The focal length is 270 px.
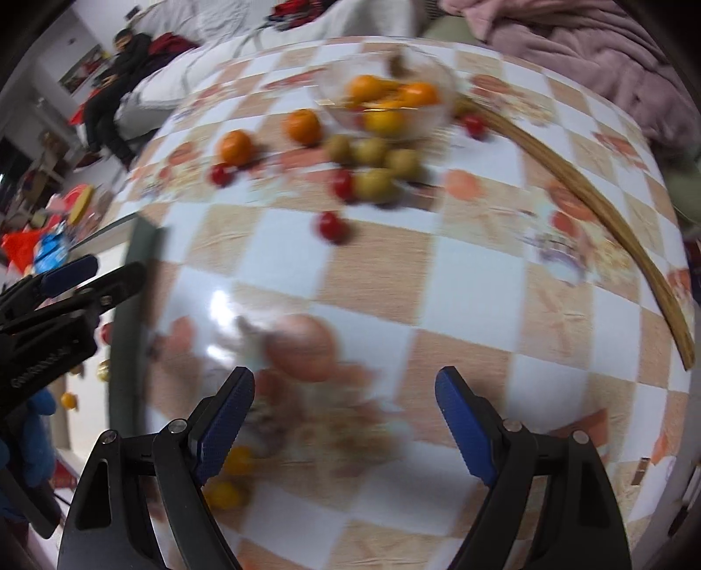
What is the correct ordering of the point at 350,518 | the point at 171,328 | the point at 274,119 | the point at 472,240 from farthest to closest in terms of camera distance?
1. the point at 274,119
2. the point at 171,328
3. the point at 472,240
4. the point at 350,518

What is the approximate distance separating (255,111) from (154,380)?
0.310m

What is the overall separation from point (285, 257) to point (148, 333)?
148mm

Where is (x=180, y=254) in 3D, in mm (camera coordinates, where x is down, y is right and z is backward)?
(-40, -148, -210)

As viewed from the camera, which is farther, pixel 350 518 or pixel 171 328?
pixel 171 328

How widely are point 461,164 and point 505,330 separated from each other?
13.2cm

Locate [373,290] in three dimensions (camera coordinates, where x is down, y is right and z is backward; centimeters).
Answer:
(-0.6, 1.8, -16.6)

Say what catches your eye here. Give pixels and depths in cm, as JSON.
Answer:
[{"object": "mandarins", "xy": [237, 147], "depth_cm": 20.0}]

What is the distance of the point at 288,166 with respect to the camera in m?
0.211

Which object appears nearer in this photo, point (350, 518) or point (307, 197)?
point (350, 518)

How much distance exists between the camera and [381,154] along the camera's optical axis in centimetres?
17.4

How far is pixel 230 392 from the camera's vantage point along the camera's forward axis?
0.092m

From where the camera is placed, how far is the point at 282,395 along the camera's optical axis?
15.9 centimetres

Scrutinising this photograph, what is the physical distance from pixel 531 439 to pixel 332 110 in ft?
0.748

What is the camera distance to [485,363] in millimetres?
141

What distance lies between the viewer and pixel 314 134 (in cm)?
20.0

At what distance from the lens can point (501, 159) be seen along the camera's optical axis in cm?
17.5

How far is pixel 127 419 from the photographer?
0.532 ft
